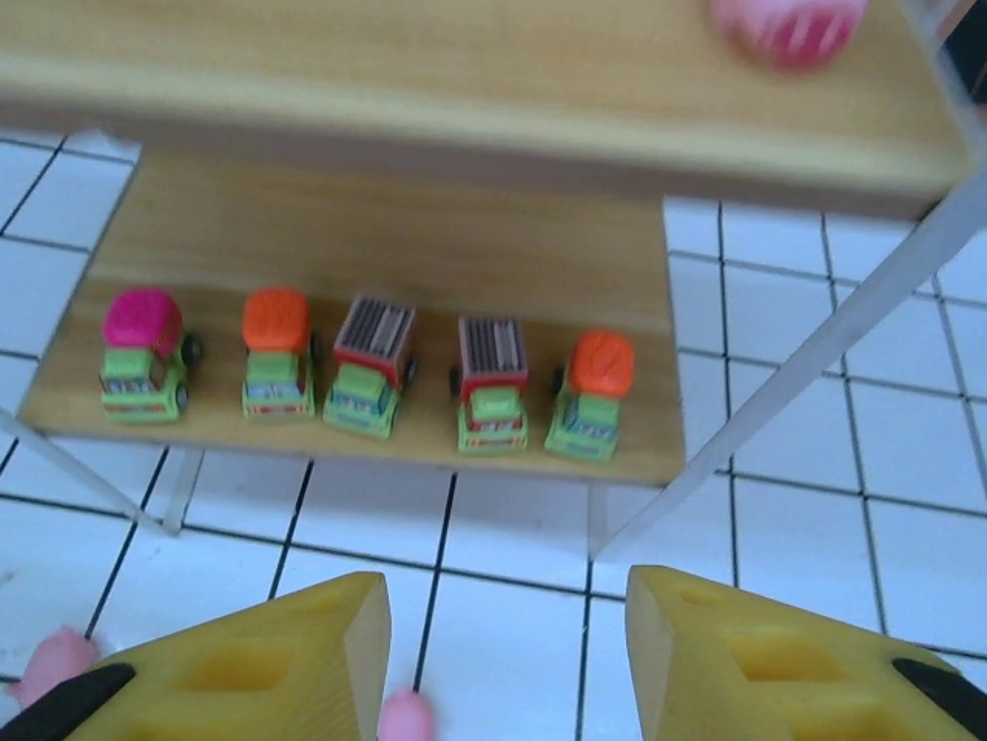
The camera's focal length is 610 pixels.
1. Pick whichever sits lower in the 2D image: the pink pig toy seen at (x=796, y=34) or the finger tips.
the finger tips
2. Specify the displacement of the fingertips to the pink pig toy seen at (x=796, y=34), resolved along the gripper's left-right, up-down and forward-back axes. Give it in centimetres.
5.9 centimetres to the right, 8.0 centimetres up, 7.3 centimetres forward
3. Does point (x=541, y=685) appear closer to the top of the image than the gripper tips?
no
